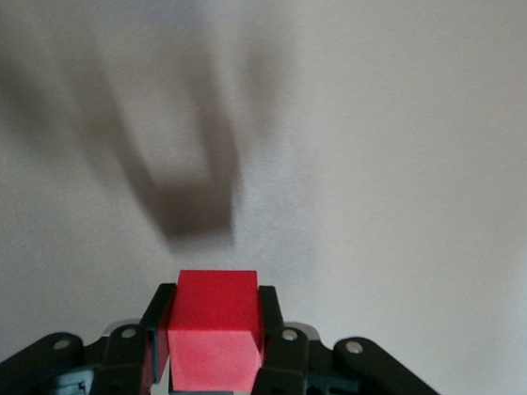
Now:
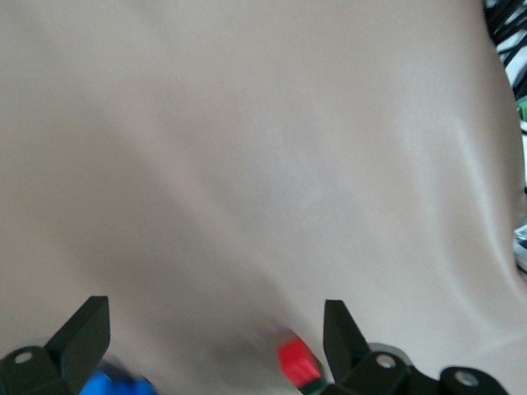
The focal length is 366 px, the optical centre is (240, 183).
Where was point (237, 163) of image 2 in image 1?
out of view
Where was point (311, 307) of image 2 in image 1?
[266, 230]
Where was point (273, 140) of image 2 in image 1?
out of view
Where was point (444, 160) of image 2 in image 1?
out of view
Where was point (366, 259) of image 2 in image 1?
[424, 160]
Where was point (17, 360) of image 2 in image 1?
on the gripper
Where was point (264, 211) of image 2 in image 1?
out of view
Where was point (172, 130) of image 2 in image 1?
out of view
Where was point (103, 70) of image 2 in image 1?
out of view
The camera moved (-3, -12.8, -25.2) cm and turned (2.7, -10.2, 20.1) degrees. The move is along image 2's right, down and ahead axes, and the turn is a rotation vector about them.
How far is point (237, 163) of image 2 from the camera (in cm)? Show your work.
Match in image 1: out of view, so can't triangulate
Estimated depth ≈ 34.9 cm
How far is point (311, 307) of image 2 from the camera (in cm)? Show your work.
Match in image 1: (266, 230)
Lens distortion: small
Corrected for the turn = (266, 230) rotated by (-2.7, 10.2, -20.1) degrees = (351, 225)
Shift in y = 225 - 307 = -82 px
Pixels from centre = 225 - 183 = 42 px
Depth = (focal length * move down - pixels from centre * move ahead) / shift = (366 * (-12.8) - 42 * (-25.2)) / (-82) = (-4684.8 - (-1058.4)) / (-82) = -3626.4 / (-82) = 44.2 cm
